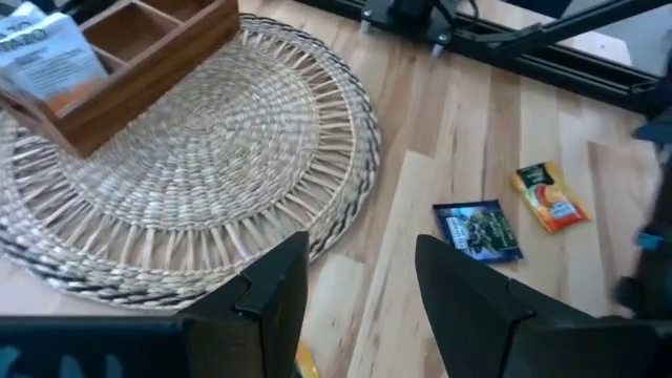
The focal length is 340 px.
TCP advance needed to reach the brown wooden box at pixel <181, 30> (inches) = 11.3
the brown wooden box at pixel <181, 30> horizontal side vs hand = left
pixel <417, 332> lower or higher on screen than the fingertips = lower
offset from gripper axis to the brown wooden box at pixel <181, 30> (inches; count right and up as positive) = -6.8, 3.7
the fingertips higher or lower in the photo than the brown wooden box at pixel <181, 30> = lower
